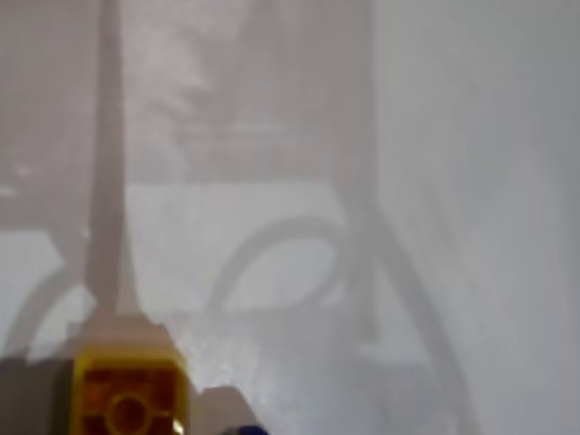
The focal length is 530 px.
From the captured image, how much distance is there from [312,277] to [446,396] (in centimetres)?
4.1

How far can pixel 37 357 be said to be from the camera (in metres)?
0.11

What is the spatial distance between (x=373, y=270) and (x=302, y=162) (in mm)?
30

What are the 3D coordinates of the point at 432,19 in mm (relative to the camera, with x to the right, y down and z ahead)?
(35, -49, 133)

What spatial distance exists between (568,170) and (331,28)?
0.07 metres

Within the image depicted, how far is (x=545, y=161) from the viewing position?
0.459 feet

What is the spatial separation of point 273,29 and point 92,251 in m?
0.07

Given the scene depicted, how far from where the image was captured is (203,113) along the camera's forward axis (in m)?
0.12

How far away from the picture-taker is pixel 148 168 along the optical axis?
0.375 feet

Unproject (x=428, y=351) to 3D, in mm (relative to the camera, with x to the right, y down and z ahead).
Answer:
(31, 30, 130)

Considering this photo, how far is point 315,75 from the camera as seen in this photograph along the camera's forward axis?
4.91 inches

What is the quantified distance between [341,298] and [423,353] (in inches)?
0.90

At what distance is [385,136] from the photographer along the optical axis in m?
0.13

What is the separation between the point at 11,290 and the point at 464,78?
0.12 meters

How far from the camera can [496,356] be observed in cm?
13.5

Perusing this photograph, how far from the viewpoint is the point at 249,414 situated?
4.68 inches

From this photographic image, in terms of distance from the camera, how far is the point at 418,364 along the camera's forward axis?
13.0 centimetres

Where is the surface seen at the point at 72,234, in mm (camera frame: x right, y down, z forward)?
(-47, 4, 110)
